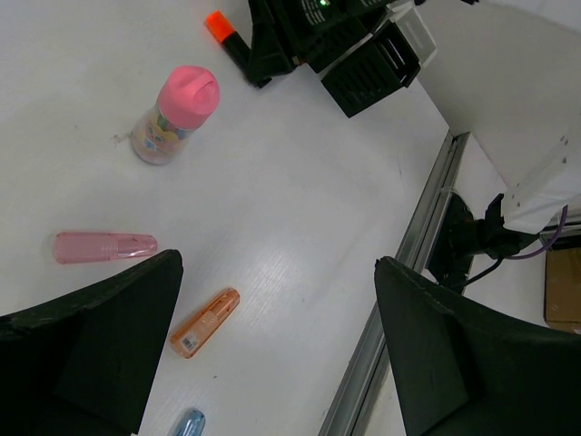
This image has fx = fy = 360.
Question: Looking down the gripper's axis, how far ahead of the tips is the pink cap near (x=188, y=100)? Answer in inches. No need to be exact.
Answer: 6

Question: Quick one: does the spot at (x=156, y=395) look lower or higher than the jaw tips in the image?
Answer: Lower

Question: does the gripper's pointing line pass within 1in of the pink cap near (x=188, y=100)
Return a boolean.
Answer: False

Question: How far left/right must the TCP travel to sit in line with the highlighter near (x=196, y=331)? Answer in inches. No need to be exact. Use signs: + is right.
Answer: -3

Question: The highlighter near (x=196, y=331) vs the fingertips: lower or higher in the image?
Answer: Lower

